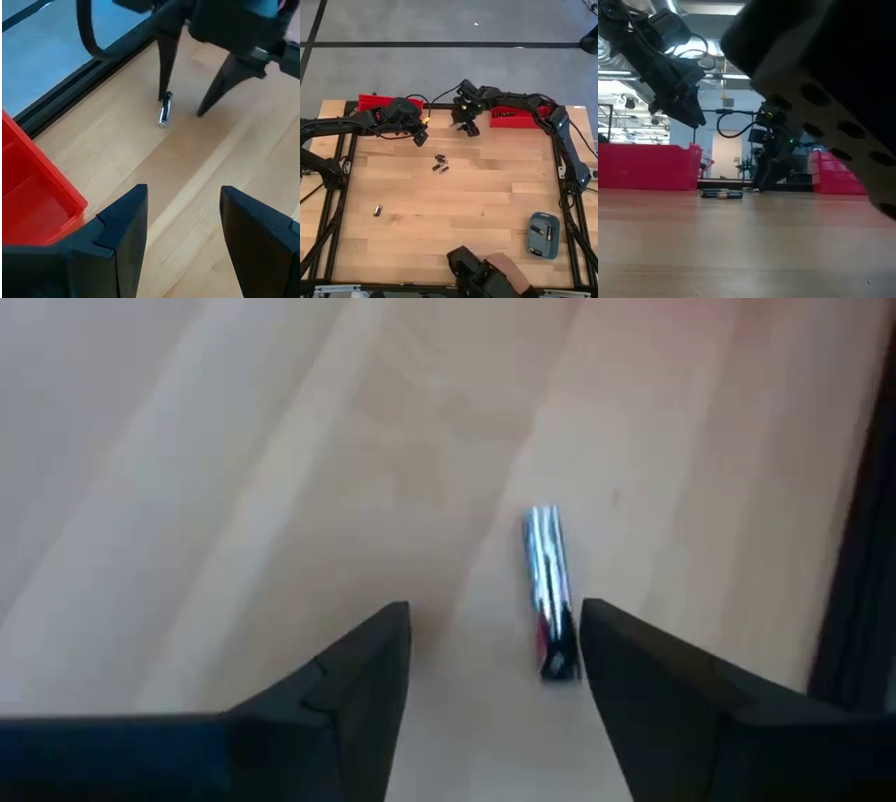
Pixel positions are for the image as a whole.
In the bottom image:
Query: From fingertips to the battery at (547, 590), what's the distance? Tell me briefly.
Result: The battery at (547, 590) lies roughly 2.1 centimetres from the fingertips.
